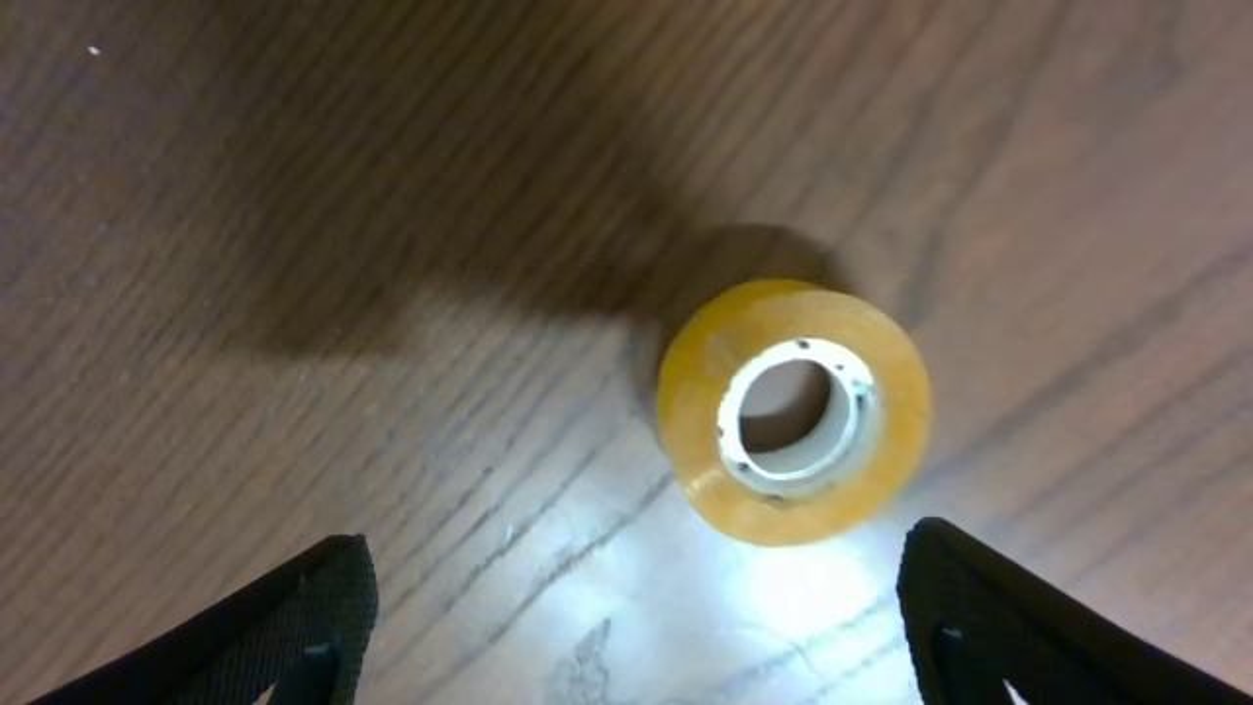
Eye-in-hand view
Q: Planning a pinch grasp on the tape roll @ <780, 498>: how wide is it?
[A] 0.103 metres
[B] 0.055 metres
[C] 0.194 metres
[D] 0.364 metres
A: [B] 0.055 metres
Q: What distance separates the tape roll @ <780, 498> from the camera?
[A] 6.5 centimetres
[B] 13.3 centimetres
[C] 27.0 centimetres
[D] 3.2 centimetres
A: [B] 13.3 centimetres
